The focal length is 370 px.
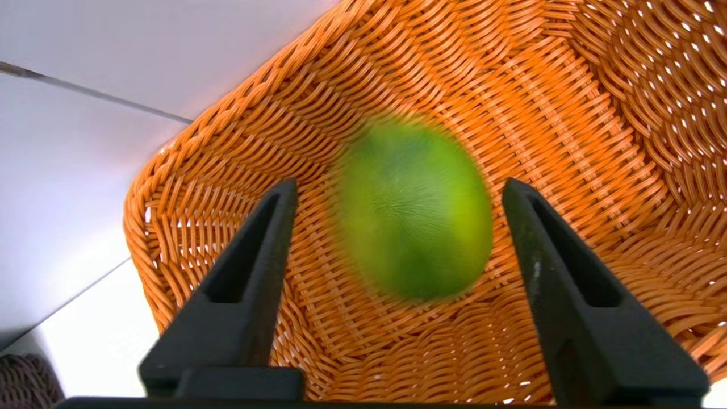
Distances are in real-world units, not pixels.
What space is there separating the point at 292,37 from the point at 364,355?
197 millimetres

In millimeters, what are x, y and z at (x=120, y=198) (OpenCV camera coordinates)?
(-163, -6, 243)

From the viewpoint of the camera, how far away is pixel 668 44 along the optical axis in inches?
6.21

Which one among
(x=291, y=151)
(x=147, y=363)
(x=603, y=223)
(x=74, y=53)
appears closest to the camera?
(x=147, y=363)

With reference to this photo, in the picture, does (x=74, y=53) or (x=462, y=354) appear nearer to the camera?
(x=74, y=53)

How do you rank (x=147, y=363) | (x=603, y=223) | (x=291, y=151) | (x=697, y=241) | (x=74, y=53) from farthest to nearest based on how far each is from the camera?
1. (x=291, y=151)
2. (x=603, y=223)
3. (x=697, y=241)
4. (x=74, y=53)
5. (x=147, y=363)

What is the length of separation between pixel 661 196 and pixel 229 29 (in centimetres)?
22.8

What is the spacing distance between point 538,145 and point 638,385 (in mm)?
174

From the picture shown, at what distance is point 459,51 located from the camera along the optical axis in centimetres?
21.0

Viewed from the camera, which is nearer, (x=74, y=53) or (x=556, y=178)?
(x=74, y=53)

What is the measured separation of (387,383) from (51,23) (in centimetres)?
21.6

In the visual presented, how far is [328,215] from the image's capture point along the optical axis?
10.12 inches

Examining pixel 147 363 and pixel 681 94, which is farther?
pixel 681 94

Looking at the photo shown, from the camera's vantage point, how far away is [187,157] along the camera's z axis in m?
0.205

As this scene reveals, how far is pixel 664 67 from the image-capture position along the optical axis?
165 millimetres

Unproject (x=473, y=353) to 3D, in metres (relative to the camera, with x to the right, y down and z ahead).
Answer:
(0.055, 0.075, 0.189)

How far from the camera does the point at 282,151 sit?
0.234m

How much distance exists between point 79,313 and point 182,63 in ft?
1.070

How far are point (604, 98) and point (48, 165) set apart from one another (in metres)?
0.294

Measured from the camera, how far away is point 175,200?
220mm

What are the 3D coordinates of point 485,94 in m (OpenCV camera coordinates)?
(0.073, -0.069, 0.224)

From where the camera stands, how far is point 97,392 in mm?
344

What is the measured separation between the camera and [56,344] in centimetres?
36.8
